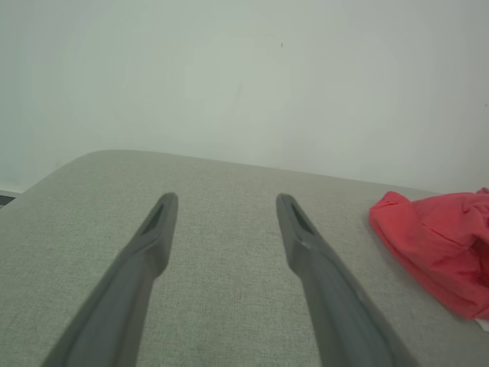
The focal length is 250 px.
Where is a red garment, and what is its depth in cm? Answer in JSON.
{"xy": [463, 237], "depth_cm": 22.9}
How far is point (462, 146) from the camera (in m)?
0.669
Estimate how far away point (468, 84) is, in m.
0.597
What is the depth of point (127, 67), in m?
0.615
